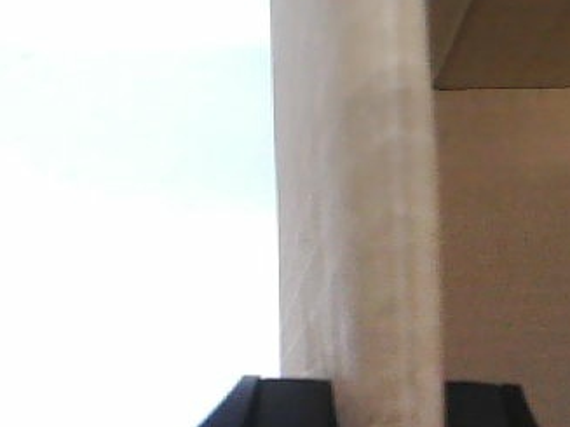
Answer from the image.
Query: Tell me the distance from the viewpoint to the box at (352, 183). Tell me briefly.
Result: 0.091 m.
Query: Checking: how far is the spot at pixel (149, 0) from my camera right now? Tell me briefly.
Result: 0.699 m from the camera.
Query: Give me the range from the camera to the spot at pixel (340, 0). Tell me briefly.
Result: About 0.100 m.
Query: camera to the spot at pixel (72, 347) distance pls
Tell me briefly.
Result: About 0.508 m.
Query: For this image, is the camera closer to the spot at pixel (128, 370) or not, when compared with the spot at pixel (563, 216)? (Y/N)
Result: N.
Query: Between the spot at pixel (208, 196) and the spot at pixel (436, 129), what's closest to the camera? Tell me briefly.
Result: That's the spot at pixel (436, 129).
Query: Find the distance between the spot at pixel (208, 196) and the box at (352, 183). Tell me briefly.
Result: Approximately 0.491 m.
